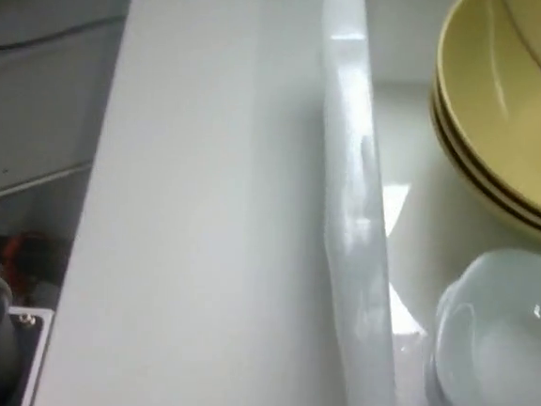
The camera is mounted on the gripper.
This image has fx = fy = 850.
- At what distance from the camera does the spot at pixel (x=98, y=346) appear?
- Around 54.1 cm
- Which has the larger depth value, the spot at pixel (x=221, y=269) or the spot at pixel (x=346, y=149)?
- The spot at pixel (x=221, y=269)
- Estimate how far from the lens the spot at pixel (x=198, y=167) is.
- Around 61.7 cm
- How far from the spot at pixel (x=323, y=398) is the spot at pixel (x=346, y=149)?
- Around 15.4 cm
- I need to know if the spot at pixel (x=499, y=397) is closer than 60 cm to the camera. Answer yes or no.
- Yes
- Can you measure the spot at pixel (x=198, y=167) to the spot at pixel (x=499, y=397)?
- Around 27.0 cm
- Distance between the spot at pixel (x=98, y=346) and the spot at pixel (x=243, y=351) please
- Around 8.7 cm
- From this vantage point, how far off is the spot at pixel (x=243, y=351)?
- Around 53.5 cm
